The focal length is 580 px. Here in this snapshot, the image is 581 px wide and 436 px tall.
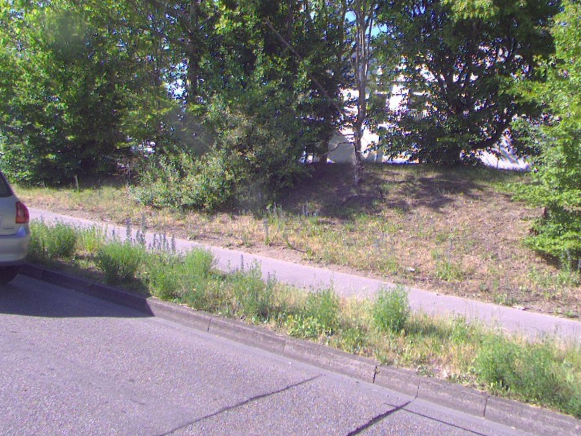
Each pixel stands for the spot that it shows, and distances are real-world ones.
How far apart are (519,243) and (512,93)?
10.1 ft

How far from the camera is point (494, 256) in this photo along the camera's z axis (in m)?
10.4

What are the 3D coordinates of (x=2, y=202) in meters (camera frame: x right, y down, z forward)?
(-3.30, -0.17, 6.79)

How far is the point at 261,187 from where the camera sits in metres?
14.4

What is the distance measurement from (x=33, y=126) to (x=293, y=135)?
764 cm

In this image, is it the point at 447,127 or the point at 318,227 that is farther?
the point at 447,127

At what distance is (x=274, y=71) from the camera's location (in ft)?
58.7

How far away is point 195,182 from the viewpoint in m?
13.9

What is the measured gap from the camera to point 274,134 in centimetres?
1364

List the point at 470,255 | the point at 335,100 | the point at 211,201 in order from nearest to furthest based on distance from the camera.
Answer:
the point at 470,255 < the point at 211,201 < the point at 335,100

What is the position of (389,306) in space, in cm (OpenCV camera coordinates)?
(106, 91, 614)

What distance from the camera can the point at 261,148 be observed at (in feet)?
45.1

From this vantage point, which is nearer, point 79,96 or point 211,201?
point 211,201

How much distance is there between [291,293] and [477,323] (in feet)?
7.49

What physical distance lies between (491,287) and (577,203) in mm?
1989

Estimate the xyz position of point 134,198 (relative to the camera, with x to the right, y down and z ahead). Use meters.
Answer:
(-4.04, -0.50, 15.27)

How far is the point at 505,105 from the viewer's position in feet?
44.6

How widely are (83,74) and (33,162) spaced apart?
9.71ft

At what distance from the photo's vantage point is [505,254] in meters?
10.4

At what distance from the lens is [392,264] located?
33.1 ft

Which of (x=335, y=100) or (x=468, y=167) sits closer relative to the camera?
(x=468, y=167)

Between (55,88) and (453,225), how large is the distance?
1131 centimetres

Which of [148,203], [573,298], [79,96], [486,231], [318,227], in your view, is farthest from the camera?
[79,96]
